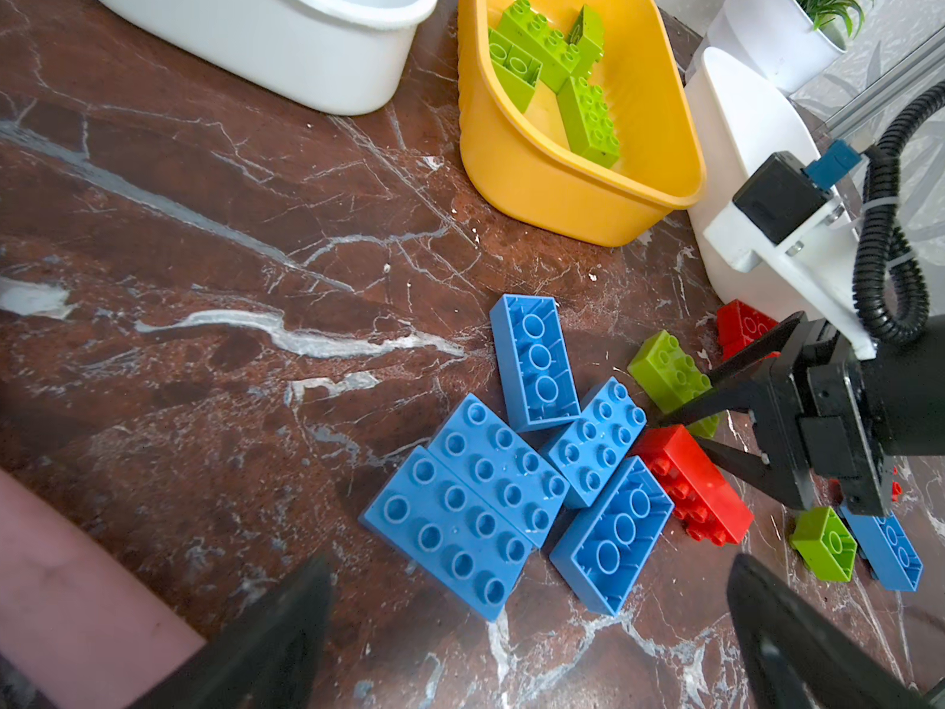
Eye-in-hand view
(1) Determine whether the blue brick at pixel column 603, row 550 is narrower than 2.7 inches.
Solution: Yes.
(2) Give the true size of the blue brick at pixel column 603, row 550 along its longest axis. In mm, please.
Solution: 68 millimetres.
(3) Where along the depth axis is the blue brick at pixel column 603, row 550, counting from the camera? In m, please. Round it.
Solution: 0.19 metres.
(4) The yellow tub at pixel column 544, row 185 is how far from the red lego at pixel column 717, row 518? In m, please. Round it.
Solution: 0.19 metres.
